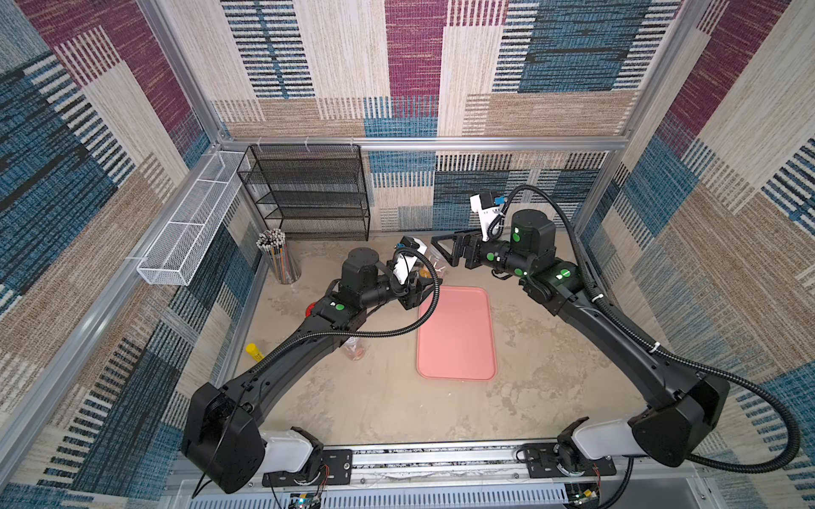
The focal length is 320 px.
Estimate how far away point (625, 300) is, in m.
1.009
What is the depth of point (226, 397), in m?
0.431
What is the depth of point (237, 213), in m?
1.070
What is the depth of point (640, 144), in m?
0.921
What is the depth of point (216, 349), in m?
0.933
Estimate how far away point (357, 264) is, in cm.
57.4
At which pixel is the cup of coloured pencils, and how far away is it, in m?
(288, 269), 1.047 m
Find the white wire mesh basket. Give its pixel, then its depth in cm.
(175, 257), 71.6 cm
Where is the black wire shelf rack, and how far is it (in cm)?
(302, 191), 111.8 cm
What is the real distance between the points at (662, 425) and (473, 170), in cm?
85.2
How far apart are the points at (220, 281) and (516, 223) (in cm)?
87.1
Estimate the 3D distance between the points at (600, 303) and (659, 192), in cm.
57.6
